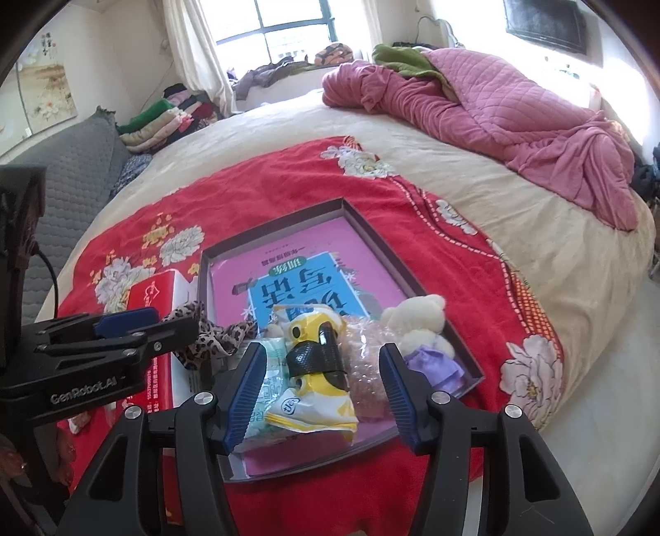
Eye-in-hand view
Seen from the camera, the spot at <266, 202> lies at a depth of 17.9 in.
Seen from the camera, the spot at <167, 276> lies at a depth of 9.4 in.
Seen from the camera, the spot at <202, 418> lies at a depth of 2.6 in.
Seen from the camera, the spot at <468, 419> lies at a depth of 2.5 in.
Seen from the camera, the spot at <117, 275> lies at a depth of 16.8 in.
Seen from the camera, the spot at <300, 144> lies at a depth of 23.8 in.
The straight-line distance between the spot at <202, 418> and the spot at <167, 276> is 8.7 in.
